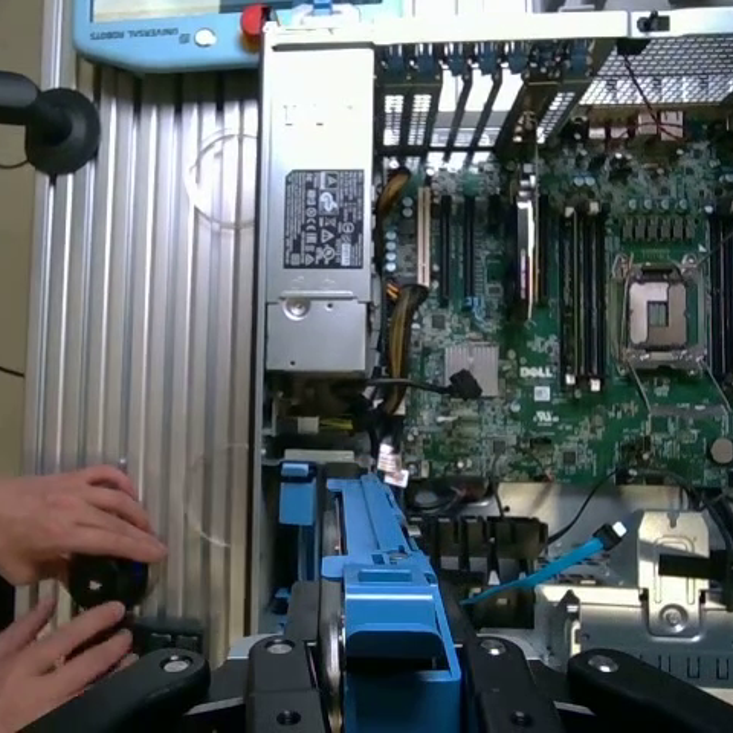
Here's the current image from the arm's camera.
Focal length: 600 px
Tell me the actual length of the black knob at [100, 581]. Use cm.
6.6 cm.

Does a 5 cm opening suffice to grasp the black knob at [100, 581] across its width? Write 1 for yes and 0 for no.
1

